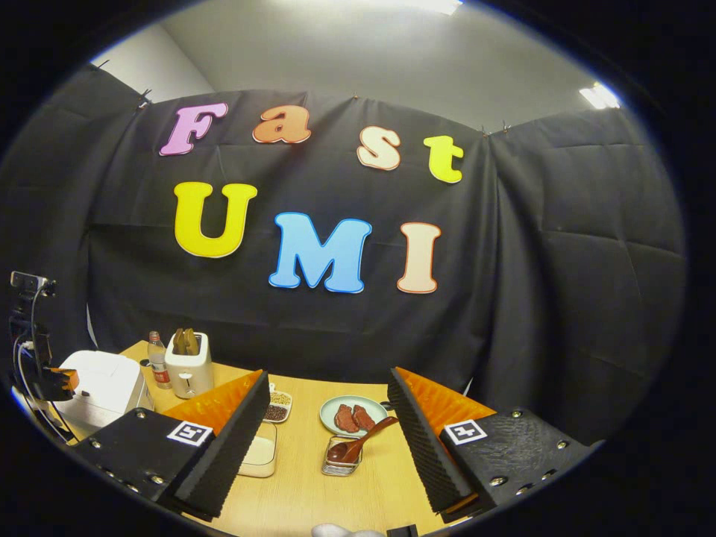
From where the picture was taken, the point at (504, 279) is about 0.802 m away.
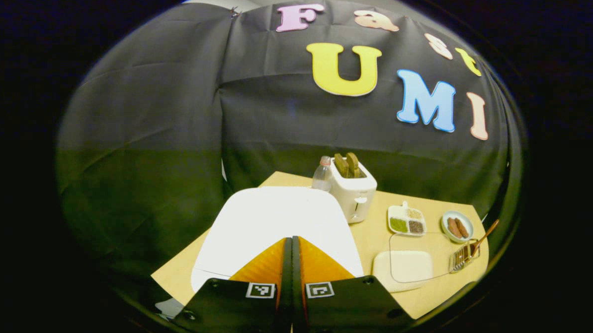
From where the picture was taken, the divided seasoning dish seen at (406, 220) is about 0.475 m away.
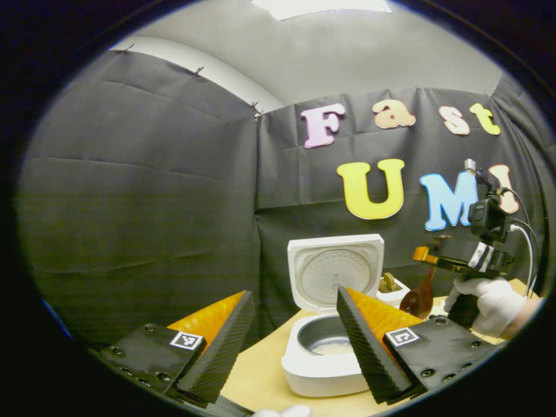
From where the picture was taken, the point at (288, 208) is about 1.090 m away.
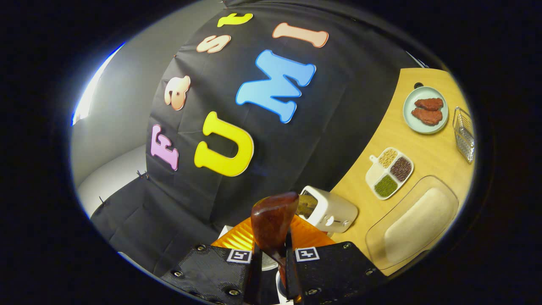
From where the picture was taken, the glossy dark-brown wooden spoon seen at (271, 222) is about 0.070 m away.
